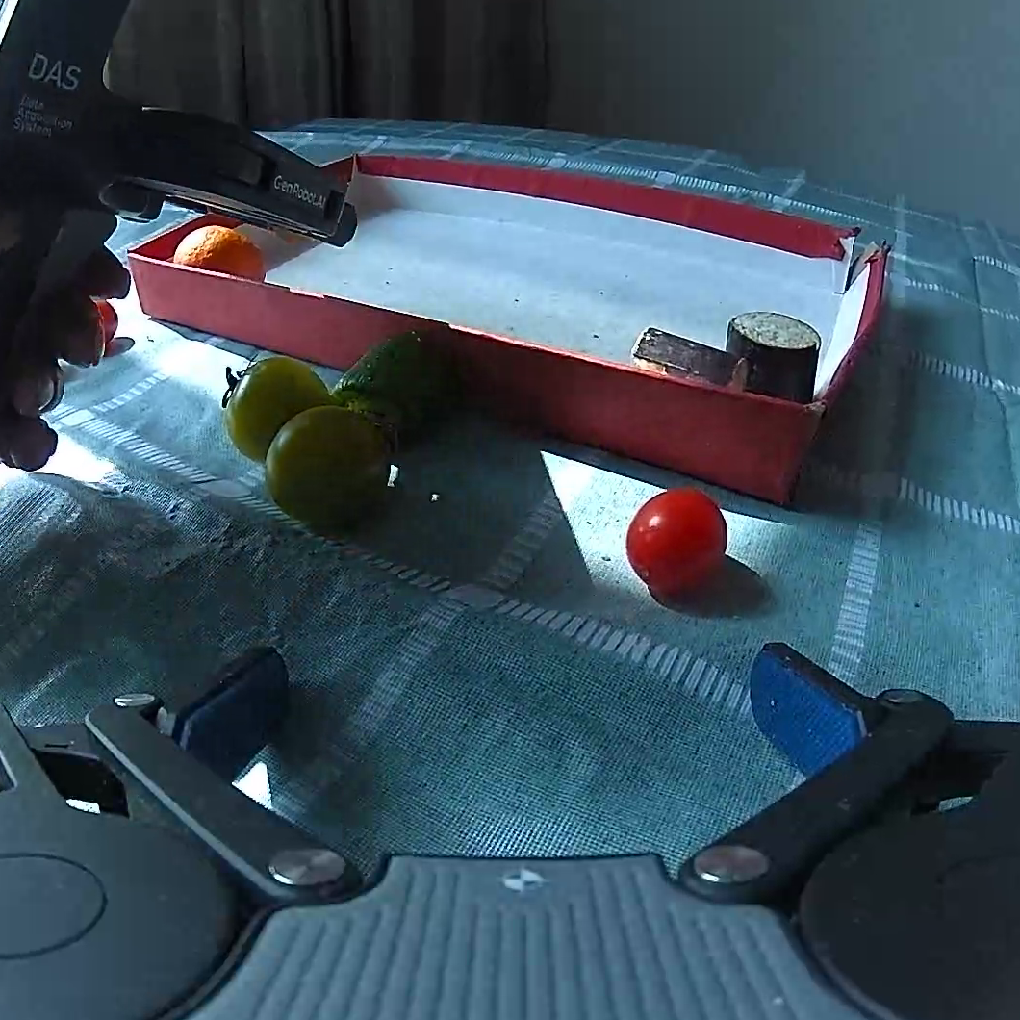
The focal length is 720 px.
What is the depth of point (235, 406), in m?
0.211
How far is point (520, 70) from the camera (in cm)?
125.6
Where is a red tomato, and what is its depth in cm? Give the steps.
Pixel: (675, 540)
Opposite edges: (648, 499), (709, 584)
Size in the image = √((709 - 648)² + (584 - 499)²) = 105 px
True size ≈ 2.7 cm
Depth = focal length × true size / size in the image = 720 × 2.7 / 105 = 18.5 cm
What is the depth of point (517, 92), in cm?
128.1
